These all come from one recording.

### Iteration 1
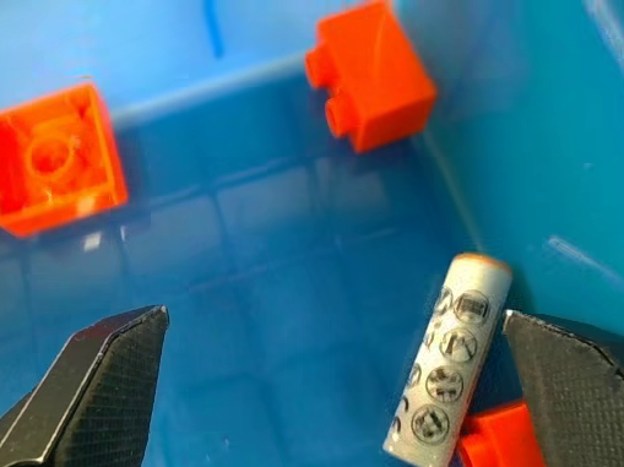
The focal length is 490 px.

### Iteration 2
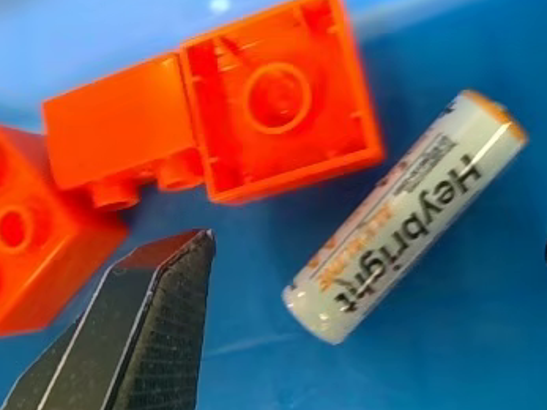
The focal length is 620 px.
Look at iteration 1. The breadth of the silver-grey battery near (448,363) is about 0.015 m.
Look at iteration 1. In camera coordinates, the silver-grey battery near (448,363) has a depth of 0.115 m.
